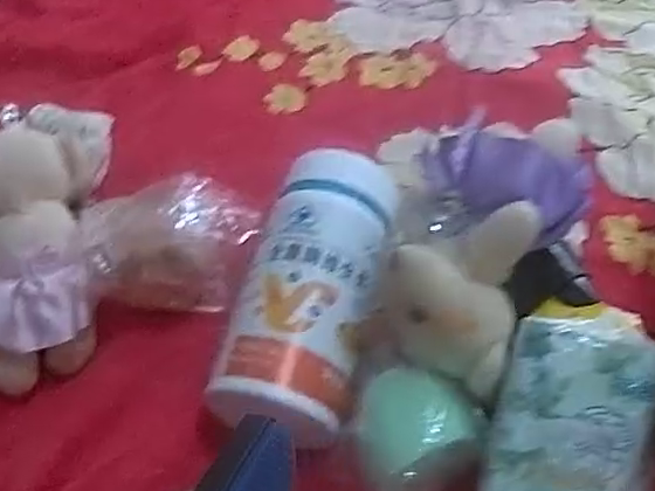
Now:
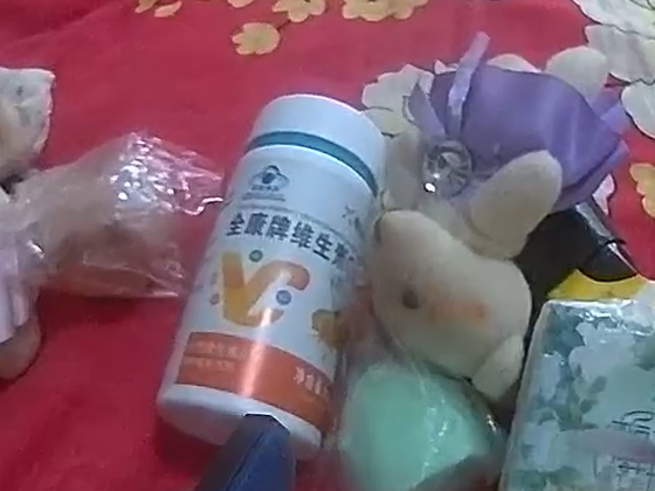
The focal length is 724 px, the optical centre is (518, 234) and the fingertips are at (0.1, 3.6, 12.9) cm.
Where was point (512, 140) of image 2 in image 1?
[502, 192]
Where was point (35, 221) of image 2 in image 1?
[101, 241]
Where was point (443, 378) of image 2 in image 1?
[441, 378]
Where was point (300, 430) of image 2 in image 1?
[324, 418]
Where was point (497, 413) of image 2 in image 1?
[484, 405]
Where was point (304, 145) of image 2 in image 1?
[332, 190]
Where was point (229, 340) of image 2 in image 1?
[270, 342]
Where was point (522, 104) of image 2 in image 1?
[510, 164]
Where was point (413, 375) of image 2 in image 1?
[417, 376]
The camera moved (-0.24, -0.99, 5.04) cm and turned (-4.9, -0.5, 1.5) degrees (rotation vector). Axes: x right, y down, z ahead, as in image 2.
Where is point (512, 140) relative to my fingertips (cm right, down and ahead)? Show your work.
Match in image 1: (502, 192)
Lens distortion: too large to triangulate
Depth: about 18.7 cm
Right of the camera = (x - centre x) * depth / focal length = (512 - 518) * 18.7 / 724 = -0.2 cm
Down from the camera = (y - centre y) * depth / focal length = (140 - 234) * 18.7 / 724 = -2.4 cm
Offset = (right, down, depth) - fingertips = (-0.2, -2.4, 18.7) - (0.1, 3.6, 12.9) = (-0.3, -6.0, 5.8) cm
If I closed now, would that point be between the fingertips? no
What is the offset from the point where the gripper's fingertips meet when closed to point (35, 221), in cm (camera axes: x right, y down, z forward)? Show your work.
Match in image 1: (101, 241)
Lens distortion: too large to triangulate
Depth: about 19.7 cm
Right of the camera: about -15.7 cm
Down from the camera: about -0.4 cm
Offset = (right, down, depth) - fingertips = (-15.7, -0.4, 19.7) - (0.1, 3.6, 12.9) = (-15.8, -4.0, 6.8) cm
If I closed now, would that point be between the fingertips? no
